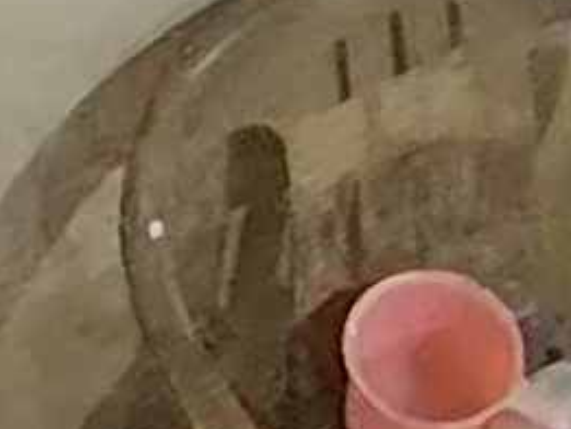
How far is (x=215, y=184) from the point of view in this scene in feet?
4.497

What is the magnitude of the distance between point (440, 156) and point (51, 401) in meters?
0.508

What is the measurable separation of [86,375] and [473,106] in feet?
1.691

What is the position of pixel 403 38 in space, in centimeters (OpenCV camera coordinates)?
(9.6, -14.2, 124.5)

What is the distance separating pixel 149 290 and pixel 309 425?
25.2 cm

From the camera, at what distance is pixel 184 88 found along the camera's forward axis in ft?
4.067

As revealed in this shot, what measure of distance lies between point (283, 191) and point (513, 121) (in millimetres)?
206

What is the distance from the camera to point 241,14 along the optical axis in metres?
1.218

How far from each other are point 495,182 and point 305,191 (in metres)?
0.182

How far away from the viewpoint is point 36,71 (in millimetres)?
1203

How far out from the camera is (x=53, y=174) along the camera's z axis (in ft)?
4.513

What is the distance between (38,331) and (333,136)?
16.92 inches

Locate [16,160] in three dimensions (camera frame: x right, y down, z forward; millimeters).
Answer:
(-217, -43, 1259)

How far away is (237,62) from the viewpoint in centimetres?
124.3

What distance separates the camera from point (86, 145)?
132.7 cm

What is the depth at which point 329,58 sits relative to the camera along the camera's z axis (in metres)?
1.228

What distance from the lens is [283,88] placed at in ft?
4.047

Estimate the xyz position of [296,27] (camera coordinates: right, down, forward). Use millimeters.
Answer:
(9, -147, 1214)
